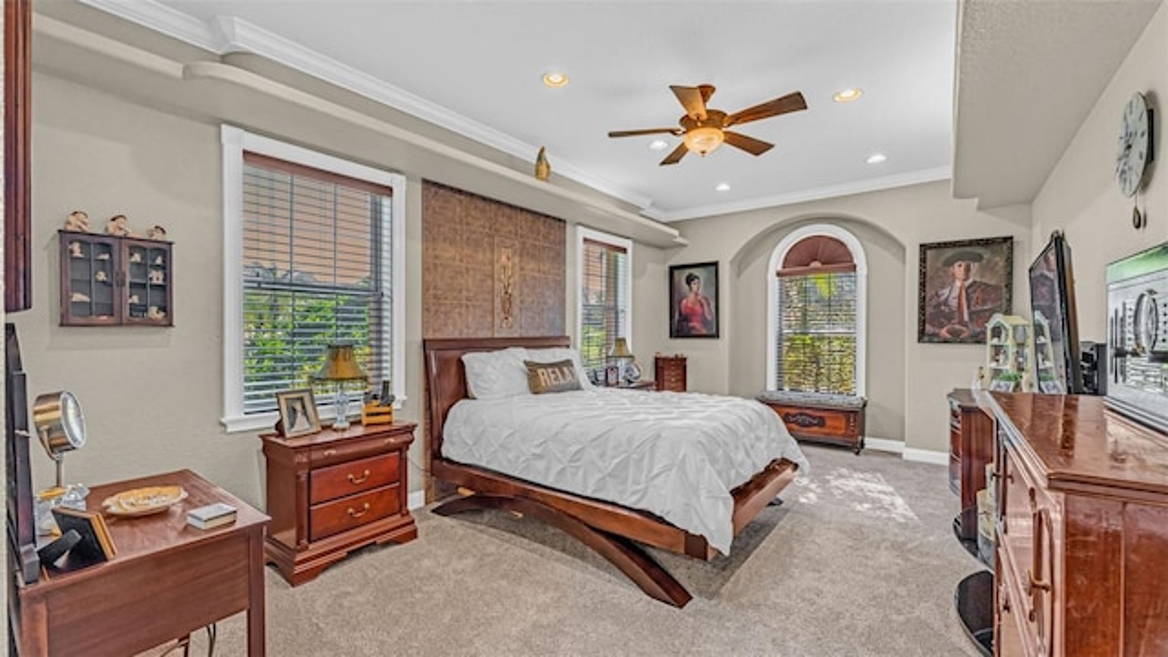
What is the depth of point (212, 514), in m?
1.562
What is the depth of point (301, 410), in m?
2.873
